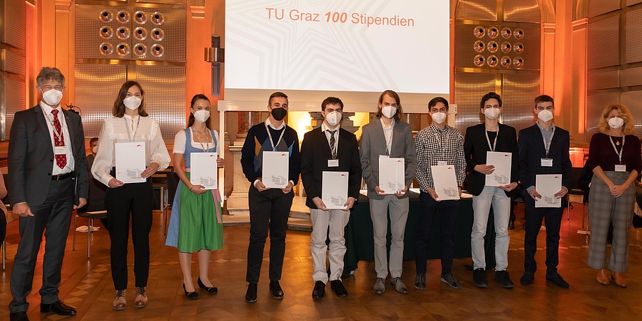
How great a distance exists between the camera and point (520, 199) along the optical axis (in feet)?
23.4

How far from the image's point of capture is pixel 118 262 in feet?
11.5

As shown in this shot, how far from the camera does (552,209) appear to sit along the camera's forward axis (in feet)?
13.7

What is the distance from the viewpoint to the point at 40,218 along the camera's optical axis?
3230 mm

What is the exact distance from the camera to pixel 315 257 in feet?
12.6

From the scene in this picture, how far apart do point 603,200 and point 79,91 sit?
8286 mm

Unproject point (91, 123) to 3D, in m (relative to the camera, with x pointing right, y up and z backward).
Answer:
(-4.12, 0.67, -8.98)

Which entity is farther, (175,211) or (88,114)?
(88,114)

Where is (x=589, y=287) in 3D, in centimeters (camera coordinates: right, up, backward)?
(222, -105, -415)

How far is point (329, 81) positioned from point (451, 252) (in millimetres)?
2781

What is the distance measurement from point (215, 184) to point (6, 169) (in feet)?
14.8

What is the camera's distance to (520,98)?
10.4m

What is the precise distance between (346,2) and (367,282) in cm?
350

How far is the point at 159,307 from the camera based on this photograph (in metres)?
3.60

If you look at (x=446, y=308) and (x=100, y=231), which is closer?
(x=446, y=308)

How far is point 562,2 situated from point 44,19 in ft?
32.3

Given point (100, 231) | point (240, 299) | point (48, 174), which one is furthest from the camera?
point (100, 231)

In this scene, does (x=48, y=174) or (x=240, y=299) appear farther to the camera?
(x=240, y=299)

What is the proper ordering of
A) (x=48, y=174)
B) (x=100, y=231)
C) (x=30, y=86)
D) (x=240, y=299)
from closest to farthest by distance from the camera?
1. (x=48, y=174)
2. (x=240, y=299)
3. (x=100, y=231)
4. (x=30, y=86)

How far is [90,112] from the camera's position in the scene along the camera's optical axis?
8.95 meters

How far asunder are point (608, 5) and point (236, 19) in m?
7.13

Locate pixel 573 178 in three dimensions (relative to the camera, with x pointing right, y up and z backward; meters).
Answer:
(3.72, -0.26, -7.37)

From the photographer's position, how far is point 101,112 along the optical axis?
353 inches
